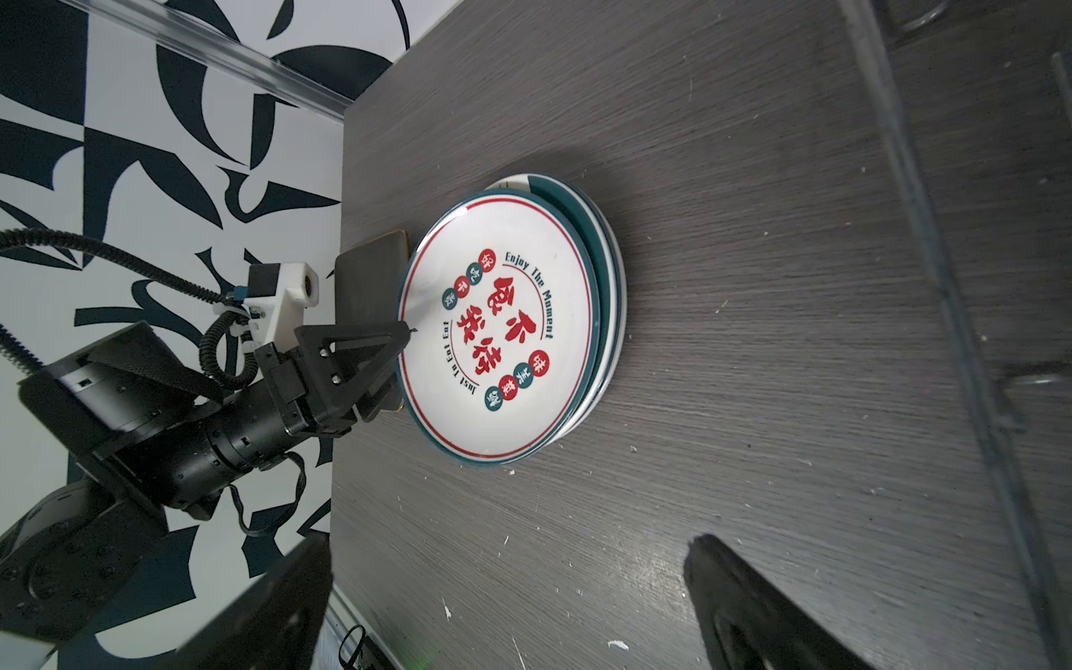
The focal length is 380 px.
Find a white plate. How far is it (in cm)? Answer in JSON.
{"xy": [500, 280], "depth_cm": 30.5}
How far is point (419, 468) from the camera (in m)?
0.435
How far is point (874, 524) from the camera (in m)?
0.171
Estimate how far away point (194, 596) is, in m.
0.547
